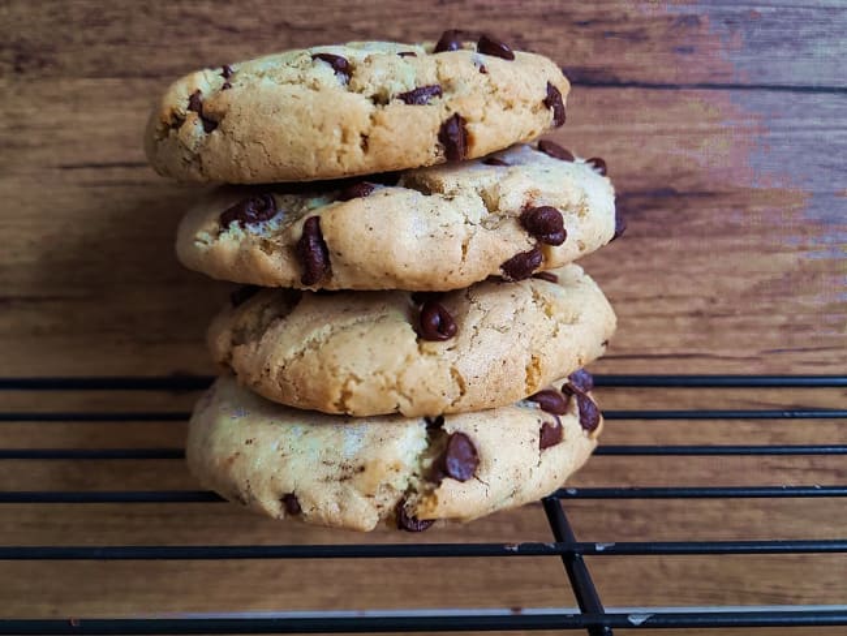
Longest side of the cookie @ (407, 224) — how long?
approximately 7.2 cm
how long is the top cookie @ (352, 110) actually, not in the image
approximately 6.8 cm
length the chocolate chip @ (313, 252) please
approximately 1.1 cm
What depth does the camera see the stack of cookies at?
approximately 17.0 cm
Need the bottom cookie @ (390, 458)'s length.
approximately 6.8 cm
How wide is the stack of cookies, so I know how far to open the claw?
approximately 8.1 cm
